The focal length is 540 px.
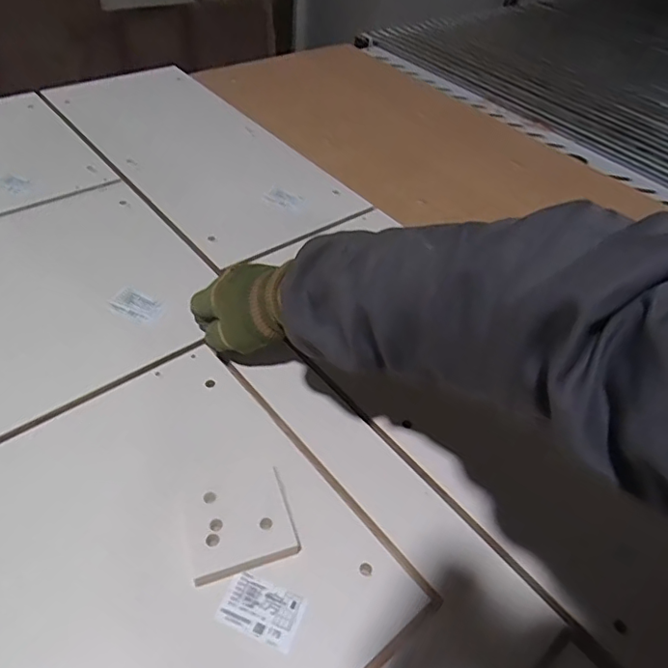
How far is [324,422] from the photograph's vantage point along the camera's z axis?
0.523 metres

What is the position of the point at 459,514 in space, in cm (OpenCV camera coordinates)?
(11.0, 15.8, 47.5)

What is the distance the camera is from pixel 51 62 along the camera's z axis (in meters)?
2.248

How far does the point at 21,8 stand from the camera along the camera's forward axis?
2.109m

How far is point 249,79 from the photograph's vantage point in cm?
111.0

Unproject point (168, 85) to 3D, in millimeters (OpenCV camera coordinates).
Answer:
(-320, -481, 1048)

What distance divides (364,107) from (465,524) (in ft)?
2.786

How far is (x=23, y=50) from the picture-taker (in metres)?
2.141

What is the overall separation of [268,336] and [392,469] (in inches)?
6.60

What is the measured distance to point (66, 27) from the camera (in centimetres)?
228.0

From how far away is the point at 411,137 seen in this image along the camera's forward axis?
3.250ft

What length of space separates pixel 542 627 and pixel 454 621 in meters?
0.071

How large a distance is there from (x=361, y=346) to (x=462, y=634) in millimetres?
225

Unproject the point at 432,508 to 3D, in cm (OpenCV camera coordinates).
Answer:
(8.7, 15.3, 47.6)

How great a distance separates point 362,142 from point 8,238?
1.944 ft

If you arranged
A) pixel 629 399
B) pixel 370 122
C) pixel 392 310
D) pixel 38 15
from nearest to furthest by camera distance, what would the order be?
pixel 629 399 < pixel 392 310 < pixel 370 122 < pixel 38 15

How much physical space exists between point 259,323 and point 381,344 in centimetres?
15.8

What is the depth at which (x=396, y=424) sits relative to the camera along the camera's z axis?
527 millimetres

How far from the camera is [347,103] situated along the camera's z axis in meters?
1.071

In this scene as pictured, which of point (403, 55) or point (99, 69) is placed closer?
point (403, 55)

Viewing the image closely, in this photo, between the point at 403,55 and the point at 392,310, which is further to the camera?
the point at 403,55

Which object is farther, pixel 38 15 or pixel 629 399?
pixel 38 15

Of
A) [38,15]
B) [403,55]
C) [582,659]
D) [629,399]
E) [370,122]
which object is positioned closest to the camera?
[629,399]
